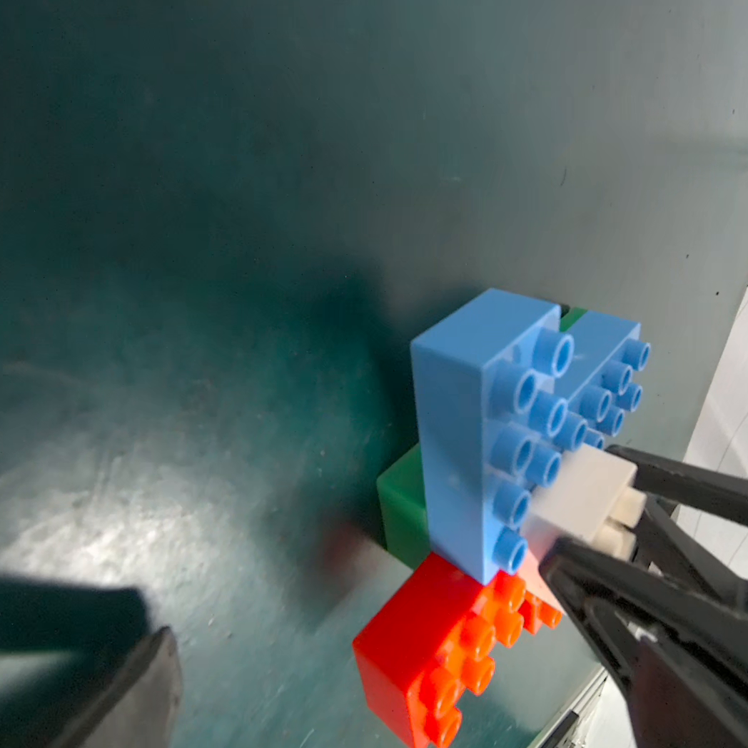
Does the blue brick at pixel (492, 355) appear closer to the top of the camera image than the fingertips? yes
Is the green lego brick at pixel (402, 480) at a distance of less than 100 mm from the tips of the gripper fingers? yes
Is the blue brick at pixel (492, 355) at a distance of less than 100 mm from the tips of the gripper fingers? yes
